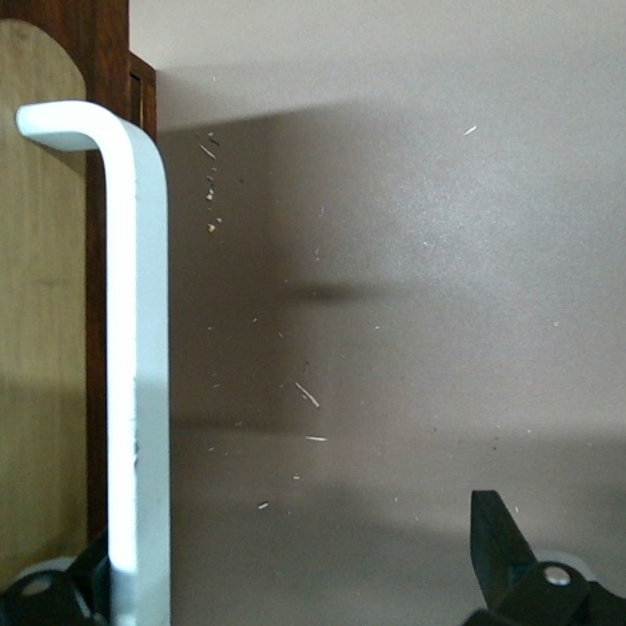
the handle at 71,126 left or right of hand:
left
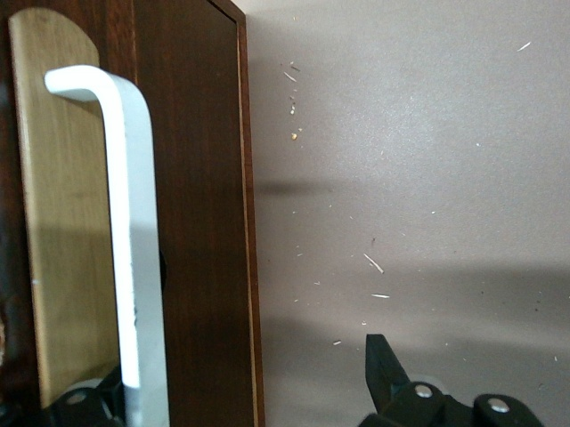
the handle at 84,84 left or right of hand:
left
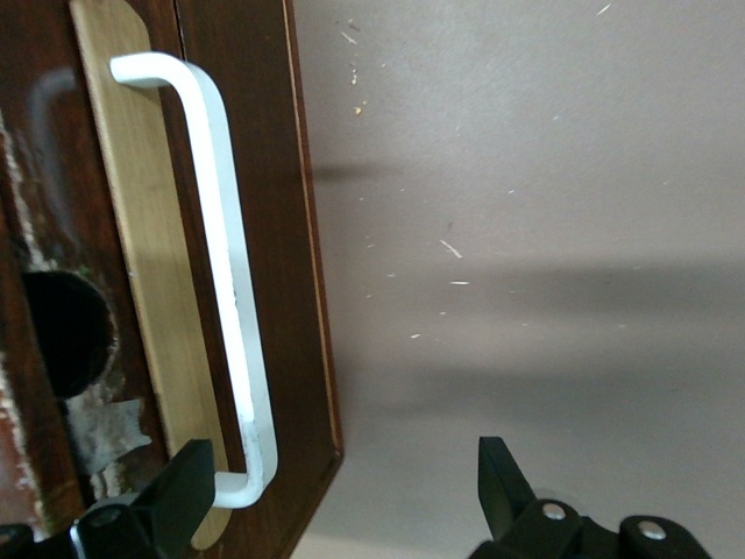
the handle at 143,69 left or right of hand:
left
